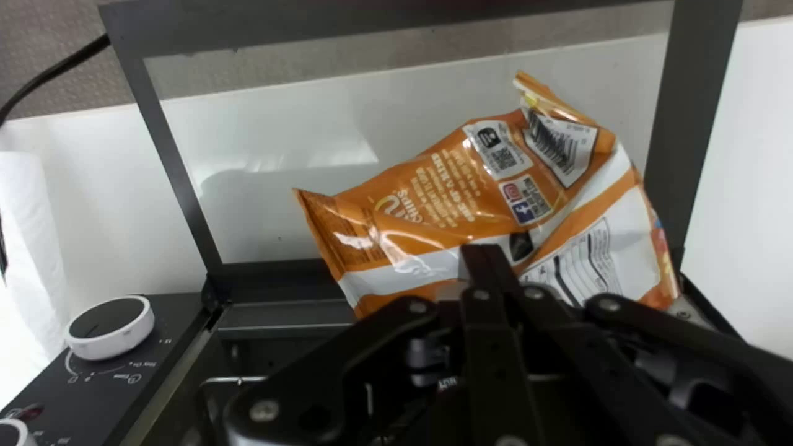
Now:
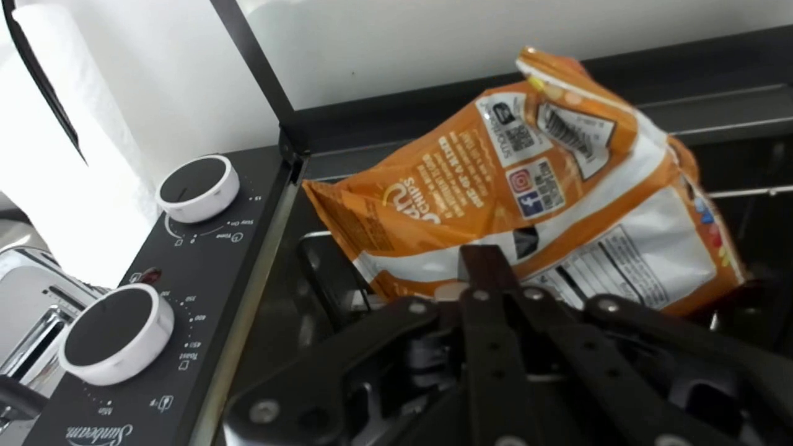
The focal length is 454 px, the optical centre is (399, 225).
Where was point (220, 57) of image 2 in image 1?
[168, 211]
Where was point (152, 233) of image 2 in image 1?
[47, 368]
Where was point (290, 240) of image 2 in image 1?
[190, 386]
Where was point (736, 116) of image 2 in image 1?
hidden
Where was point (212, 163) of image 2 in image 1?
[132, 303]
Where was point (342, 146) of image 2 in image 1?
[263, 299]
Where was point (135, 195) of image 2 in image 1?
[45, 327]
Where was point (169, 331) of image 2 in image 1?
out of view
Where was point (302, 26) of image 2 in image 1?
[241, 196]
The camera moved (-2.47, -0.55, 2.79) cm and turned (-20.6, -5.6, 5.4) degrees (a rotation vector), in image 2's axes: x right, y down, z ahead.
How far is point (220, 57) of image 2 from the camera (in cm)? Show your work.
In image 1: (168, 211)
Lens distortion: small
Without the rotation = (168, 211) rotated by (20.6, 5.6, -5.4) degrees = (200, 64)
Parallax in x = 200 − 220 = -20 px
Pixels from centre = 200 − 399 = -199 px
Depth = (focal length × move right − pixels from centre × move ahead) / parallax = (454 × (-2.47) − (-199) × 2.79) / (-20) = (-1121.38 − (-555.21)) / (-20) = -566.17 / (-20) = 28.3 cm
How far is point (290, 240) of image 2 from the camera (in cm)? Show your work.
In image 1: (190, 386)
Lens distortion: small
Without the rotation = (190, 386) rotated by (20.6, 5.6, -5.4) degrees = (260, 229)
Parallax in x = 260 − 290 = -30 px
Pixels from centre = 260 − 399 = -139 px
Depth = (focal length × move right − pixels from centre × move ahead) / parallax = (454 × (-2.47) − (-139) × 2.79) / (-30) = (-1121.38 − (-387.81)) / (-30) = -733.57 / (-30) = 24.5 cm
